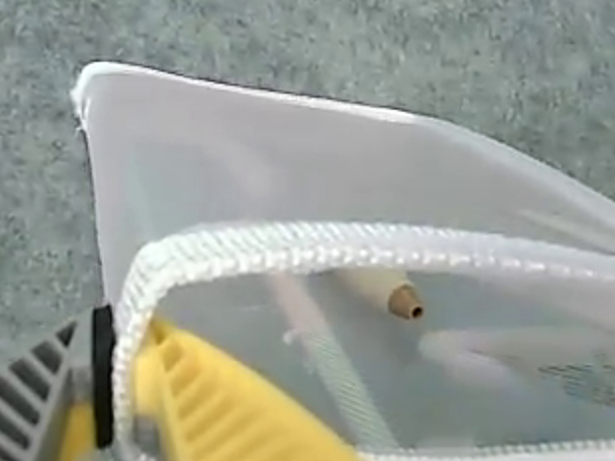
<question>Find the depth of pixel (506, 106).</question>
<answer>14.5 inches</answer>
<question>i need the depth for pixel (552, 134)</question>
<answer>14.7 inches</answer>
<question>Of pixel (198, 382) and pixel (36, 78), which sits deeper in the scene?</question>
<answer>pixel (36, 78)</answer>
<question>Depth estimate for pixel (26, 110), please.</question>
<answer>11.7 inches</answer>
